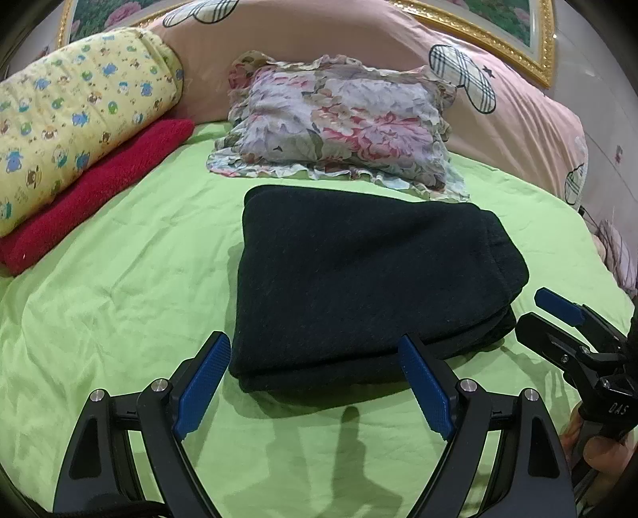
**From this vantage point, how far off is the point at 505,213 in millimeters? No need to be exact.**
The image puts the point at 505,213 at a depth of 388 mm.

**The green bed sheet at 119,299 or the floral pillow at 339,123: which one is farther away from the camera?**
Of the green bed sheet at 119,299 and the floral pillow at 339,123, the one farther from the camera is the floral pillow.

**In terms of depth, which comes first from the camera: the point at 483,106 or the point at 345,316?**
Weighing the point at 483,106 against the point at 345,316 for camera distance, the nearer is the point at 345,316.

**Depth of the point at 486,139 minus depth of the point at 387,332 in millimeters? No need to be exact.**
Depth-wise, the point at 486,139 exceeds the point at 387,332 by 300 mm.

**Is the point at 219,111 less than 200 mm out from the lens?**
No.

